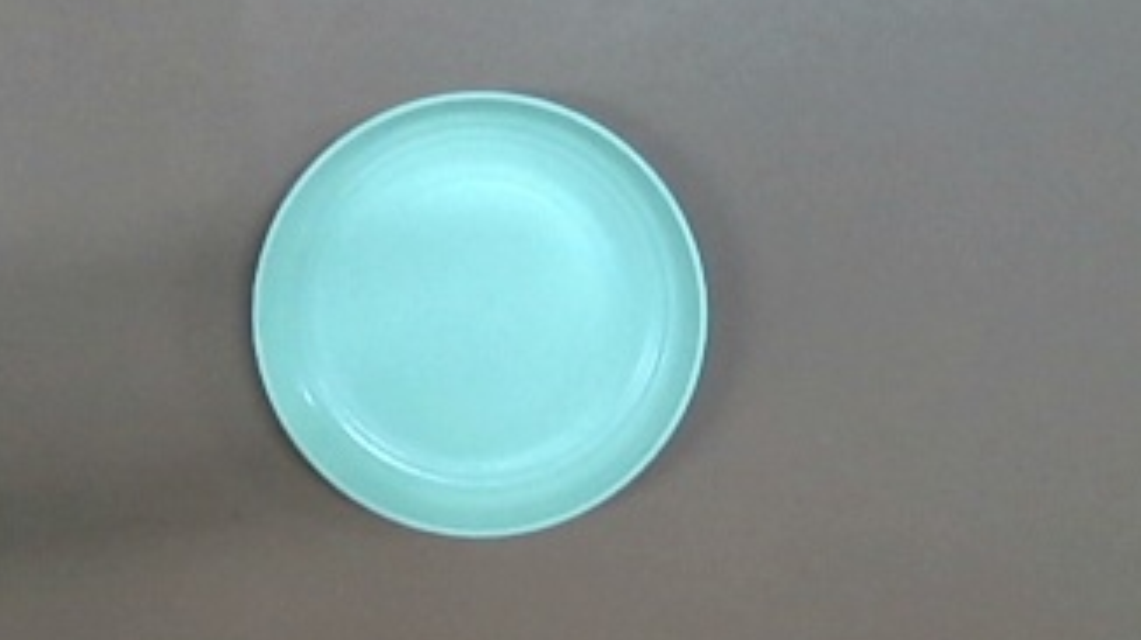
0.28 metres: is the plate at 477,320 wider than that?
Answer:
no
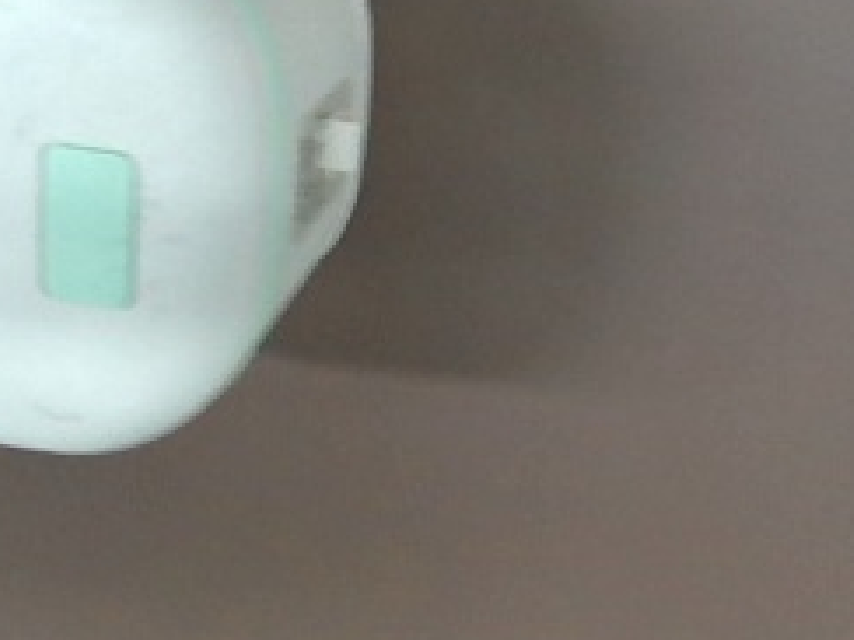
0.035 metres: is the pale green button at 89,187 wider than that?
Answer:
no
